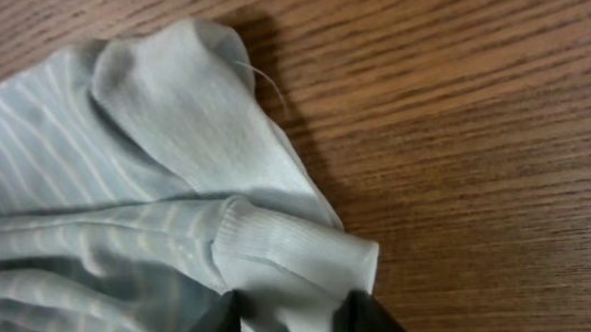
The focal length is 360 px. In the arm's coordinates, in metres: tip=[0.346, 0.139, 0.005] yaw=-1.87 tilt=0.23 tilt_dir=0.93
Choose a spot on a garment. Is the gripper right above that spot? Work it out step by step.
Garment: at (141, 205)
Going straight down, the gripper lands at: (303, 308)
Error right in the picture ≈ -0.050 m
Error up in the picture ≈ 0.021 m
Picture right, in the arm's axes = (cos(yaw), sin(yaw)) = (cos(-1.87), sin(-1.87)) = (-0.295, -0.956)
Picture up, in the arm's axes = (-sin(yaw), cos(yaw)) = (0.956, -0.295)
Move = error right * picture right + error up * picture up = -0.050 * (-0.295, -0.956) + 0.021 * (0.956, -0.295) = (0.035, 0.042) m
Target = tip + move = (0.346, 0.139) + (0.035, 0.042) = (0.381, 0.181) m
Distance to move = sqrt(0.035^2 + 0.042^2) = 0.055 m
Lined up (within 0.02 m)? 0.055 >= 0.02, so no
